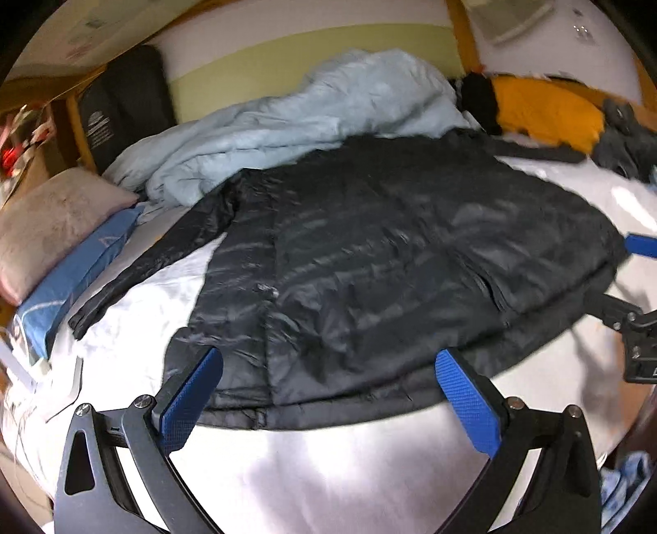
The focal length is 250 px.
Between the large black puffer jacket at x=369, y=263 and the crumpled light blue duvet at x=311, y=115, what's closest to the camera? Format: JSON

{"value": "large black puffer jacket"}

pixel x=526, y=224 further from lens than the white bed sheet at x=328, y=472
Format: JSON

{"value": true}

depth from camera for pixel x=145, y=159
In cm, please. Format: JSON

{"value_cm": 63.8}

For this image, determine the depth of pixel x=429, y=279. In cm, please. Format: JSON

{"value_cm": 18.8}

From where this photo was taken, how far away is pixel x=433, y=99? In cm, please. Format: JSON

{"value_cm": 62.3}

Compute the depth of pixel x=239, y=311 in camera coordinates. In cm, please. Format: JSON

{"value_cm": 22.2}

